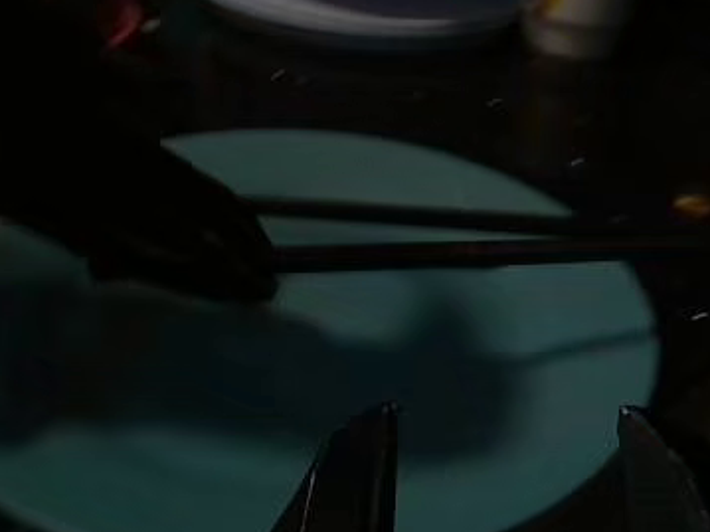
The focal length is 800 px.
[request] Which of the two, the surface at (463, 354) or the surface at (339, 161), is further from the camera?
[reply] the surface at (339, 161)
[request] What margin of depth does the surface at (368, 173) have over the surface at (465, 321) (inches)? Roughly is fine.
[reply] around 3 inches
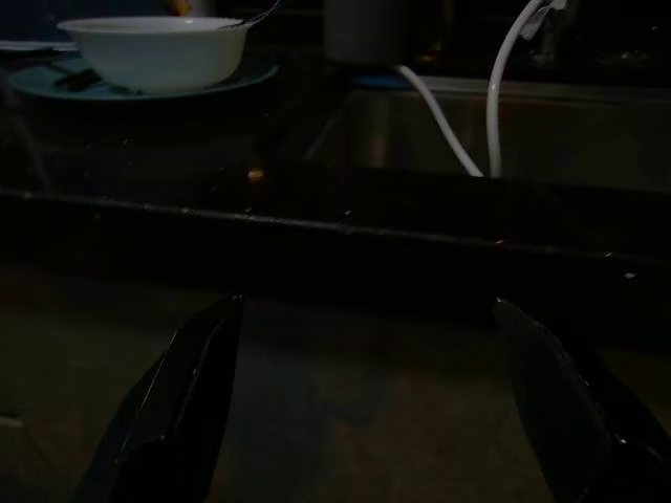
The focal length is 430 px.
[request] Which of the two, the surface at (366, 209) or the surface at (296, 434), is further from the camera?
[reply] the surface at (296, 434)
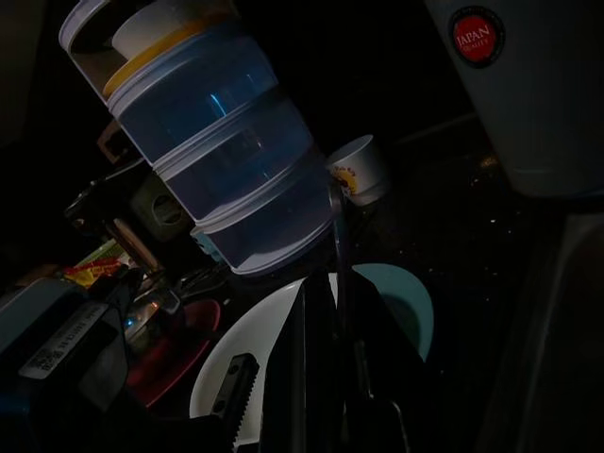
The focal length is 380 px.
[request] Which of the two, the surface at (125, 50) or the surface at (495, 92), is further from the camera?
[reply] the surface at (125, 50)
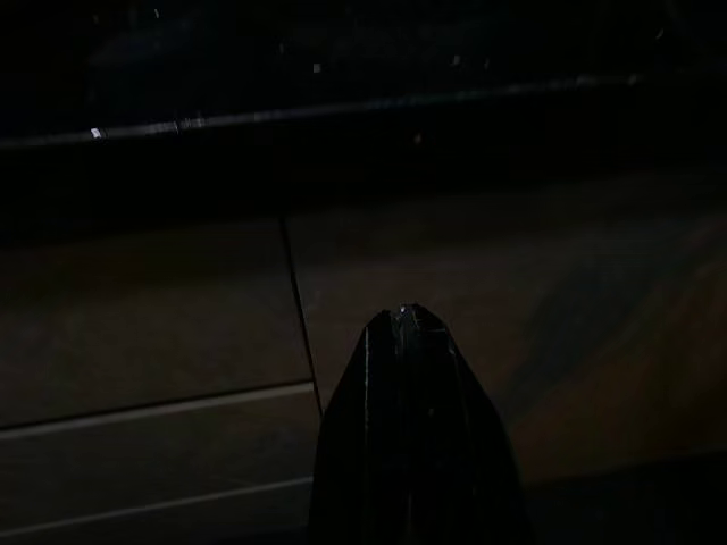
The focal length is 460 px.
[request] Which of the two, the surface at (677, 259) or the surface at (53, 286), is further from the camera?
[reply] the surface at (677, 259)
